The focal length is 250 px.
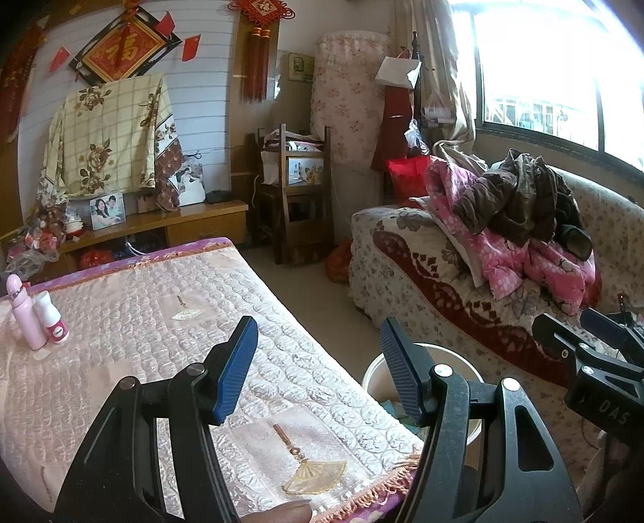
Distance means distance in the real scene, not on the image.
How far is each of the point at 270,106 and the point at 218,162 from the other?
612 millimetres

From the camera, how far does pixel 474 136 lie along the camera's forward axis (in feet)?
3.966

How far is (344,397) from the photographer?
298 millimetres

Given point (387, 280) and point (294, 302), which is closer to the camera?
point (387, 280)

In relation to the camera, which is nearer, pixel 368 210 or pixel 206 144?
pixel 368 210

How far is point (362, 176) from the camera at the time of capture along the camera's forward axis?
1.693 metres

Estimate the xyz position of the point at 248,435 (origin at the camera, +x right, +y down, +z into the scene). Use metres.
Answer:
(-0.083, 0.208, 0.238)

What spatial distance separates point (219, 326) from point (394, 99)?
1.604 metres

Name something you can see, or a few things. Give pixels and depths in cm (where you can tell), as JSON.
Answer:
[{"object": "white bottle", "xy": [52, 318]}, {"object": "pink quilted cloth", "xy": [141, 322], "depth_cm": 40.1}, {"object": "pink bottle", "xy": [24, 314]}]

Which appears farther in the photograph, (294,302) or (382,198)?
(382,198)

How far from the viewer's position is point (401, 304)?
89.6cm

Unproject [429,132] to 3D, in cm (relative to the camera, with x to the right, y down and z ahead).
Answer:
(73.1, -85.3, 134.4)

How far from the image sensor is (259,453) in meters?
0.216

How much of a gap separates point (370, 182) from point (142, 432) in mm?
1830

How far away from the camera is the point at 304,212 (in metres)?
1.659

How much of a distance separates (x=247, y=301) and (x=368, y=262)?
25.53 inches

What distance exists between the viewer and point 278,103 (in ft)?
5.493

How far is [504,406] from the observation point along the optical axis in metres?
0.051
